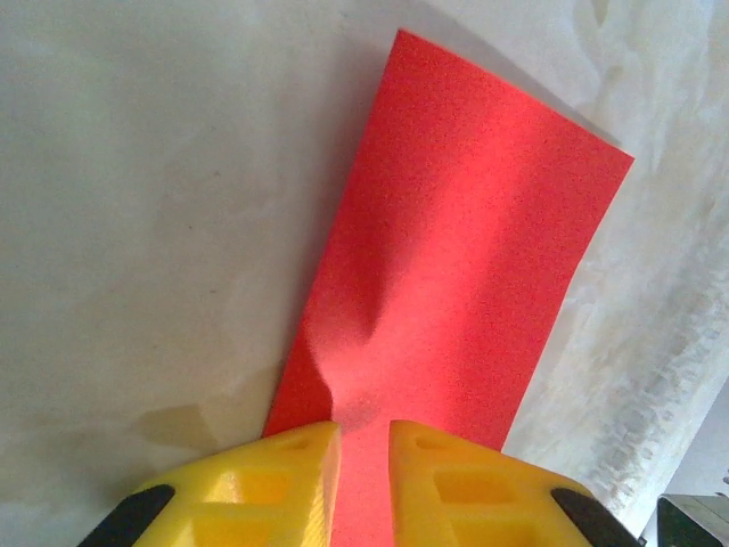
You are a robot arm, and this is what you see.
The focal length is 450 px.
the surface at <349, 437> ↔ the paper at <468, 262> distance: 1.8 inches
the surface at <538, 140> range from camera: 3.8 inches
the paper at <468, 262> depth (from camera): 3.8 inches
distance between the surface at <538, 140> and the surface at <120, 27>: 3.2 inches
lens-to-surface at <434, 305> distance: 3.8 inches
